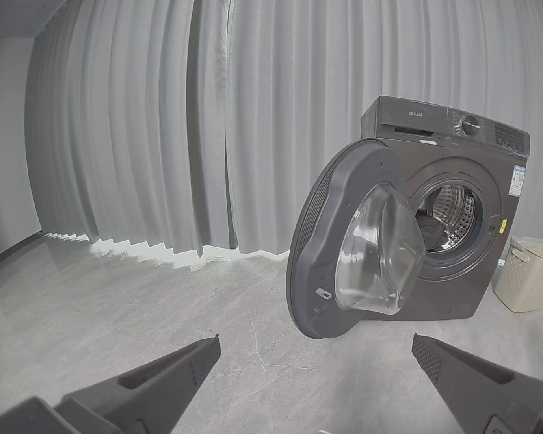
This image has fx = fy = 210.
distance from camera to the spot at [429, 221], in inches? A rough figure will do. 27 in
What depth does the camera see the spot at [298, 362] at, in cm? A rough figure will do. 60 cm
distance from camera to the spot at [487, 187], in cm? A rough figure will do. 44 cm
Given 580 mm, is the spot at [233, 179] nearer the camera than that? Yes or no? no
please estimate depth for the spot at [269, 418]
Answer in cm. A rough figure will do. 42 cm
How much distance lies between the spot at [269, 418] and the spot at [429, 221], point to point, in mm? 926 mm
